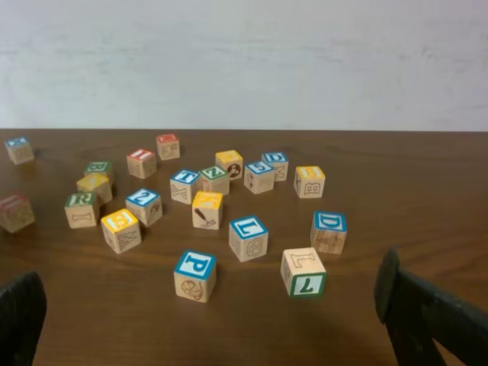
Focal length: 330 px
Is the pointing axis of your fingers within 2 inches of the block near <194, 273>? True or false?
False
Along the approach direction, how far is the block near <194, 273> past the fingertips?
6.0 inches
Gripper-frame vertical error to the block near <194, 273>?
4.6 inches down
